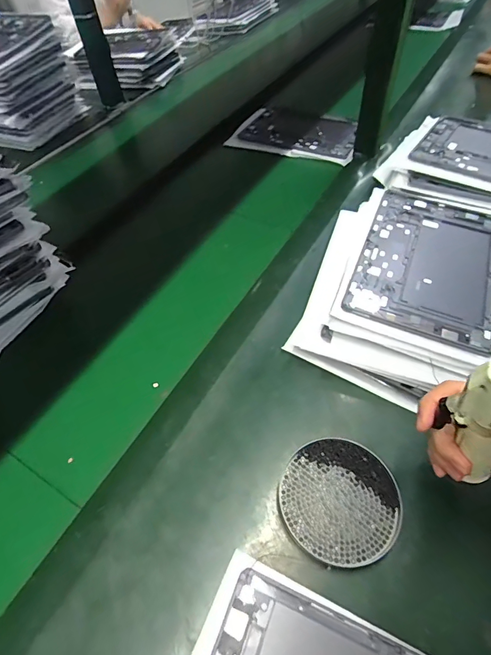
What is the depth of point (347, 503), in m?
0.366
